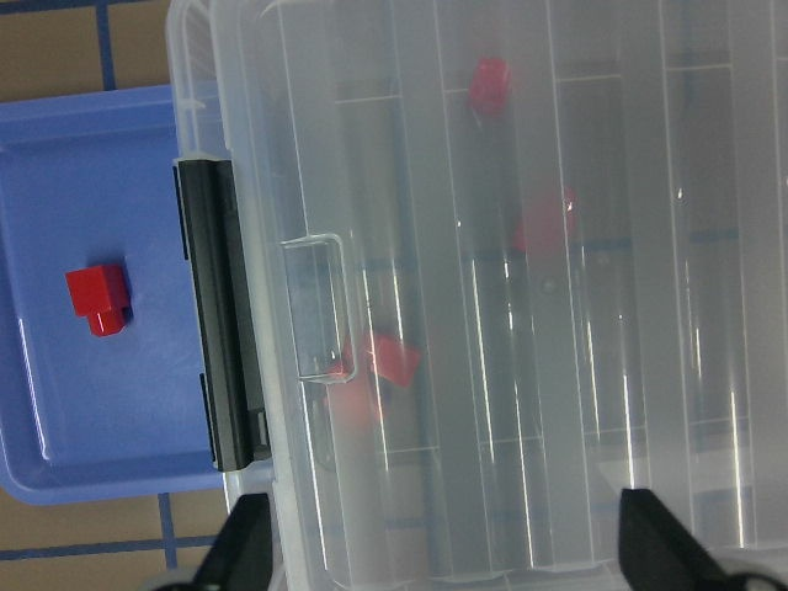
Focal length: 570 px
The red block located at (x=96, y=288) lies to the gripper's left.
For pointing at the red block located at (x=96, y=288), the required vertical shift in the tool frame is up.
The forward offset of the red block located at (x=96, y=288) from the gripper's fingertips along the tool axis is 32.0 cm.
